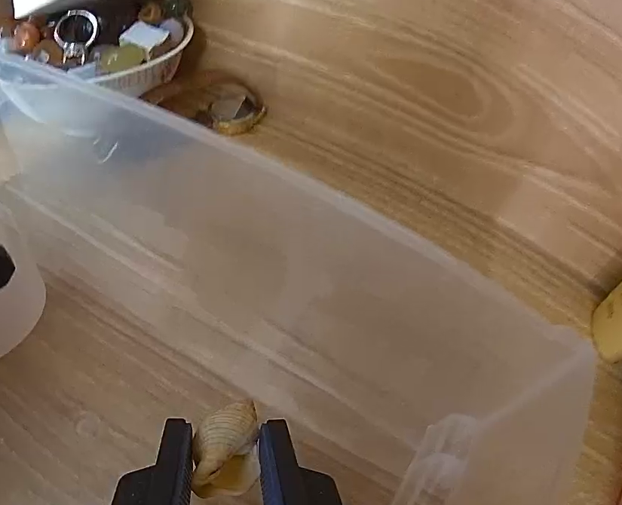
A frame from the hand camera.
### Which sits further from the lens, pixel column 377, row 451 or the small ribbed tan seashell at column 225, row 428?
pixel column 377, row 451

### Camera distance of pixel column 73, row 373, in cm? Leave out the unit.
15.2

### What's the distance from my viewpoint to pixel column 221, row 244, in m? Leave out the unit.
0.164

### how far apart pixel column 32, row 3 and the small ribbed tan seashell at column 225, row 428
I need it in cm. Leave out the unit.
21.5

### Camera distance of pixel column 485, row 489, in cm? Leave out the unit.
15.7

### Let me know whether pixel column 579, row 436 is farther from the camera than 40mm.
yes

